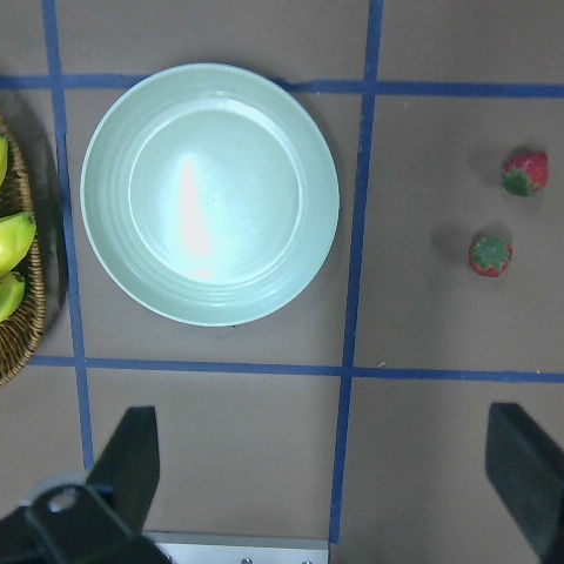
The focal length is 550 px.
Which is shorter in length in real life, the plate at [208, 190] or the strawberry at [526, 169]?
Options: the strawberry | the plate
the strawberry
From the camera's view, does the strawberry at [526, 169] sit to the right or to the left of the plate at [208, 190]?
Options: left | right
right
